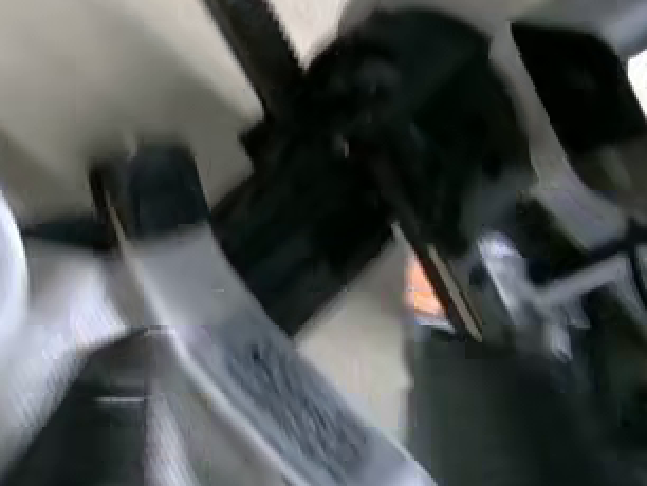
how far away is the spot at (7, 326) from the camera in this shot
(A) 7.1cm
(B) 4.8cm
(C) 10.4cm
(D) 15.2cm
C
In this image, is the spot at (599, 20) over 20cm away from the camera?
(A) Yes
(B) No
B
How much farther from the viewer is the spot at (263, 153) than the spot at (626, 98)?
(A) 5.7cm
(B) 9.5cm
A
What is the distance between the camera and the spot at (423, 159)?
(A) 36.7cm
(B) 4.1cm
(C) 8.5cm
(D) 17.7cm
D
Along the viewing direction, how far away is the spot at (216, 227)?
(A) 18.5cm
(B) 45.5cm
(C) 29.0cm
A
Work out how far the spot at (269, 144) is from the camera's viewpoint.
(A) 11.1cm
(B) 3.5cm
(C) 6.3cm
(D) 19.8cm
D
